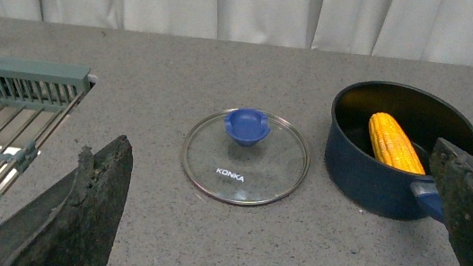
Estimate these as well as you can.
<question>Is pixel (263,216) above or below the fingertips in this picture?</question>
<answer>Below.</answer>
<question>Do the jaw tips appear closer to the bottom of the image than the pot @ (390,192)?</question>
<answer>No.</answer>
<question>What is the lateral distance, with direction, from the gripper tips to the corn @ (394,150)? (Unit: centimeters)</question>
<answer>Right by 16.4 cm.</answer>
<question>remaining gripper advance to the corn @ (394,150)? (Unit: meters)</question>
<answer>0.243 m.</answer>
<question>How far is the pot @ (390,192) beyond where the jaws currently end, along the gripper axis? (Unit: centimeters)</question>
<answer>19.3 cm.</answer>
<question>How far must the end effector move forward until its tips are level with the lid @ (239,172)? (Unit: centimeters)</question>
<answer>25.8 cm.</answer>
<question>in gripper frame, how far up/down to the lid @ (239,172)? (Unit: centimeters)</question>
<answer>Down by 25.6 cm.</answer>
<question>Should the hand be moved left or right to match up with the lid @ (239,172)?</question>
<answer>Left.</answer>
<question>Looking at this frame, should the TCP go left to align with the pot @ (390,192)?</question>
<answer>No.</answer>
